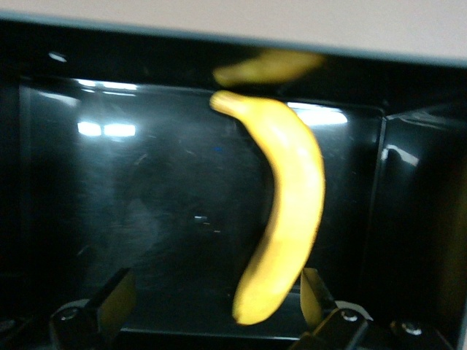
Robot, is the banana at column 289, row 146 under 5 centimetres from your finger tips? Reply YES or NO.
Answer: NO
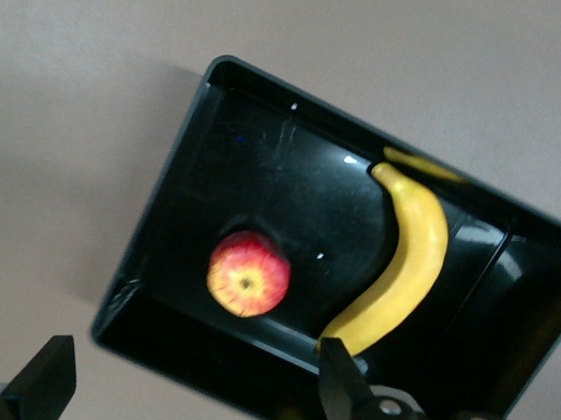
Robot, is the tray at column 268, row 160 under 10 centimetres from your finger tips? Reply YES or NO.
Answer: NO
